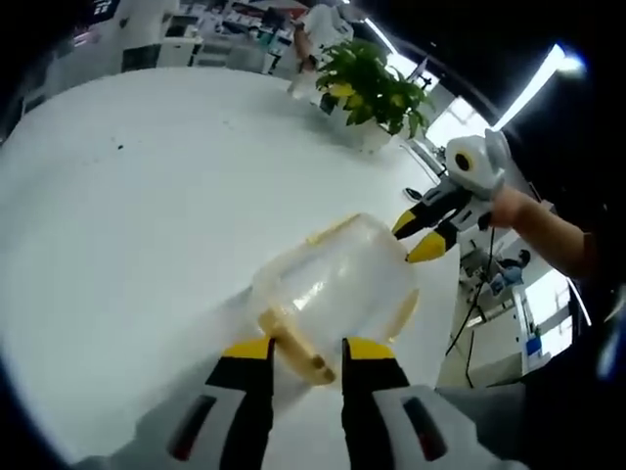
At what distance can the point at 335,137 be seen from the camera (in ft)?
1.850

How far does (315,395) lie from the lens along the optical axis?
0.161m

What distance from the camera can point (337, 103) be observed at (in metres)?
0.511

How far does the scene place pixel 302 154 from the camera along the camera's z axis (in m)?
0.397

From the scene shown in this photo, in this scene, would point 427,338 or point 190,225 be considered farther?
point 427,338

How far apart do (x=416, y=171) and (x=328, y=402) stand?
1.069 m

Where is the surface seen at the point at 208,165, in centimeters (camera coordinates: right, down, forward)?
(-14.5, -11.0, 25.5)

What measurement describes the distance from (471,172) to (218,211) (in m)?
0.304

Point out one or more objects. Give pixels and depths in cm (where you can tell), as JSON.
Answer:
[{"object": "yellow latch", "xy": [295, 349], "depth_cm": 10.8}, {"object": "potted green plant", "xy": [372, 90], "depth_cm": 41.0}, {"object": "clear plastic food container", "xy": [337, 279]}, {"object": "white table", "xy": [127, 215]}]

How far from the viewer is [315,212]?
0.309 m

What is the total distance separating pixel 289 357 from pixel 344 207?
0.290 m

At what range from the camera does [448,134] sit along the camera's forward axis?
3919 millimetres

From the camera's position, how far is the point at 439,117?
3877 millimetres

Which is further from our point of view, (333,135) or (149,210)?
(333,135)

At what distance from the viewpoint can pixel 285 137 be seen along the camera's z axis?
0.408 meters

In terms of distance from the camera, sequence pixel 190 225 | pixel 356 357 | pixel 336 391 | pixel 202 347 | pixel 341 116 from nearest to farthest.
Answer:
1. pixel 356 357
2. pixel 202 347
3. pixel 336 391
4. pixel 190 225
5. pixel 341 116

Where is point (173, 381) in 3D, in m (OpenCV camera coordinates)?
(-0.109, 0.110, 0.110)

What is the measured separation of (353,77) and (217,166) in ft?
1.363
